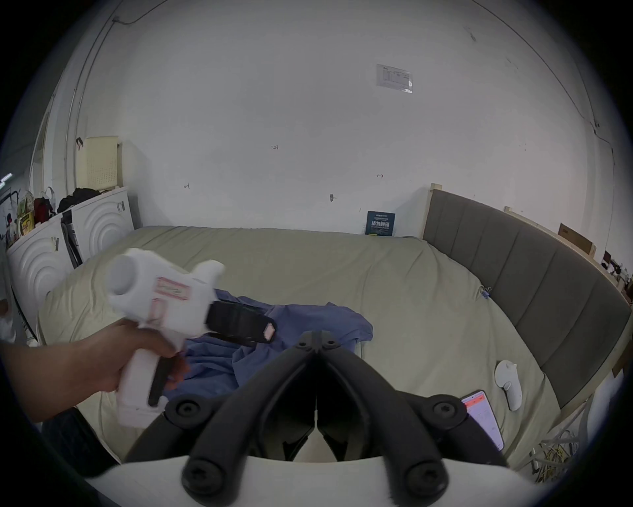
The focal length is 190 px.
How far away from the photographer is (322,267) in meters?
0.662

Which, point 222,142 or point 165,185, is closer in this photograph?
point 222,142

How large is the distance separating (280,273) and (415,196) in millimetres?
925

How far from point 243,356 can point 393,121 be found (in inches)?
48.22

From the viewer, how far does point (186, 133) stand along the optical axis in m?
0.873

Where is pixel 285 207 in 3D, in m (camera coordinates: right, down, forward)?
(-0.188, -0.273, 1.082)

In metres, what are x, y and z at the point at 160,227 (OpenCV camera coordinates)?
(-1.104, -0.182, 1.014)

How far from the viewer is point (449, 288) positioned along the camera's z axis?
0.520 m

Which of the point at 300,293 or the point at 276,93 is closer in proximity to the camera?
the point at 300,293

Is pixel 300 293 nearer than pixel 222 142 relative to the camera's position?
Yes

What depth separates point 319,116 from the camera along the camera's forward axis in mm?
850

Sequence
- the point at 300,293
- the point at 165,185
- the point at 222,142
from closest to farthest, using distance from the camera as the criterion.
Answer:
the point at 300,293, the point at 222,142, the point at 165,185

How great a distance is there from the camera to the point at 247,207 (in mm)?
1086

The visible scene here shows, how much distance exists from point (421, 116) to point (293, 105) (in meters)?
0.752

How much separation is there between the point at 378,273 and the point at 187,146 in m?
1.359

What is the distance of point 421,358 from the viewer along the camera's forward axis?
12.71 inches

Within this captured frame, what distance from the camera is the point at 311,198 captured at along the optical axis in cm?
105.6

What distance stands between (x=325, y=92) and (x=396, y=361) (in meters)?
1.213

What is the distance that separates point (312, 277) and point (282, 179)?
2.211ft

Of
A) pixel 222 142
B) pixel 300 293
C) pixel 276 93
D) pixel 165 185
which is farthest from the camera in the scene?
pixel 165 185

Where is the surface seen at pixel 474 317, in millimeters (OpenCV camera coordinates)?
(450, 181, 389)

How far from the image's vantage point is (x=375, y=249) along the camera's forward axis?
2.675 ft

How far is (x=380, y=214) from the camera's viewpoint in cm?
107.6
